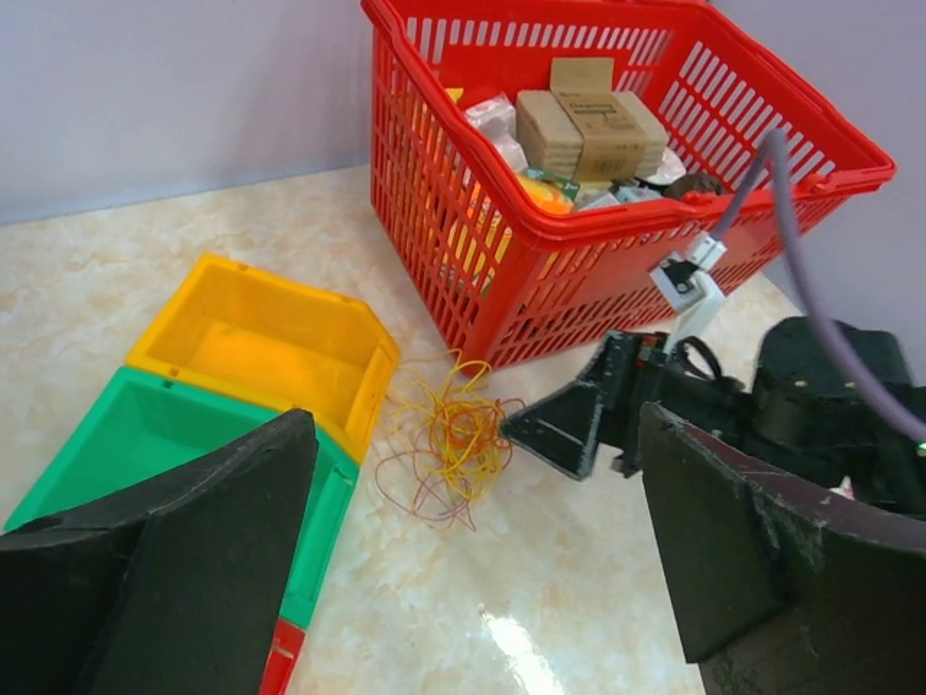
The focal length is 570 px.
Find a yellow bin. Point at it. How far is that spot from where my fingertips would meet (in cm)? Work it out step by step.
Where the fingertips would meet: at (474, 421), depth ≈ 14.9 cm
Yellow bin: at (246, 333), depth ≈ 51.5 cm
Forward = object depth − fingertip depth = 51.5 − 14.9 = 36.6 cm
Right of the fingertips ≈ -20.5 cm
Down from the fingertips ≈ -3.3 cm
Straight-line distance = √(forward² + right² + down²) = √(36.6² + (-20.5)² + (-3.3)²) = 42.1 cm
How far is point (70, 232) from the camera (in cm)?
53.2
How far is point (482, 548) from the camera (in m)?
0.464
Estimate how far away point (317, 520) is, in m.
0.398
